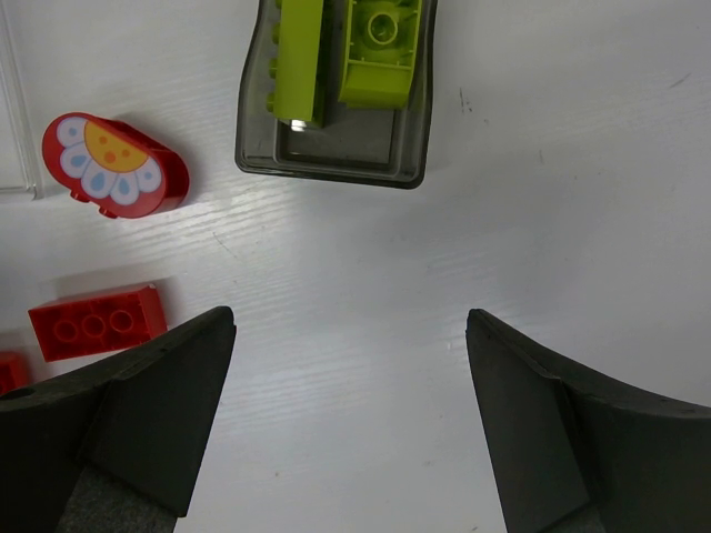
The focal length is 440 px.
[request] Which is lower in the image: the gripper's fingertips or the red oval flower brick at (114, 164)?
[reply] the gripper's fingertips
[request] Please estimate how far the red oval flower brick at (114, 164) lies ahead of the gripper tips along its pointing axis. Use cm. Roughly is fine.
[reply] 9 centimetres
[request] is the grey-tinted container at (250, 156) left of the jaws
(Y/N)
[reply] Y
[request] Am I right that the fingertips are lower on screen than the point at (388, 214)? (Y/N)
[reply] Y
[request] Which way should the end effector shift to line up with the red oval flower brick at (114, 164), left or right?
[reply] left
